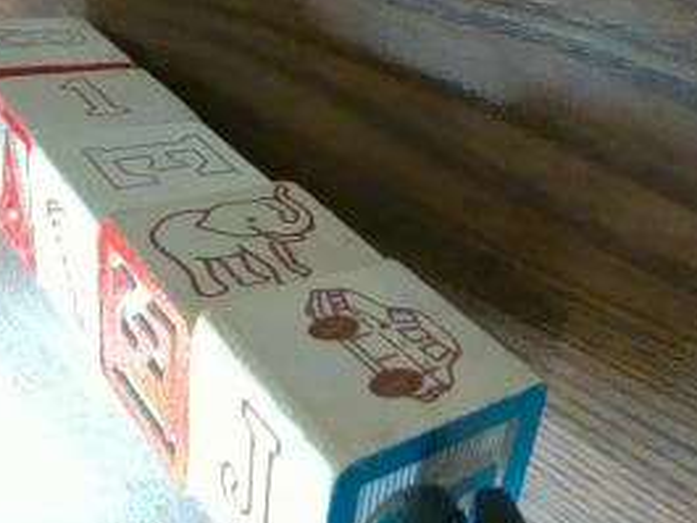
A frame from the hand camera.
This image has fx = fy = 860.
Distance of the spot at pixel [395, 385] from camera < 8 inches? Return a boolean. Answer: true
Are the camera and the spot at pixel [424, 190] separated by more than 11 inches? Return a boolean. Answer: false
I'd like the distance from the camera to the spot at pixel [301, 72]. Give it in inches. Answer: 5.8 inches
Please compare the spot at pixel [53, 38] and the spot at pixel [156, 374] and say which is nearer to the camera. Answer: the spot at pixel [156, 374]
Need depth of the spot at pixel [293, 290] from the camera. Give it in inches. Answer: 4.5 inches
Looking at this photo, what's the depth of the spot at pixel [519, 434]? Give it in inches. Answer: 3.9 inches
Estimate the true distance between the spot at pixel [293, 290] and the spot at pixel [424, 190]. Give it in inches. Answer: 1.1 inches
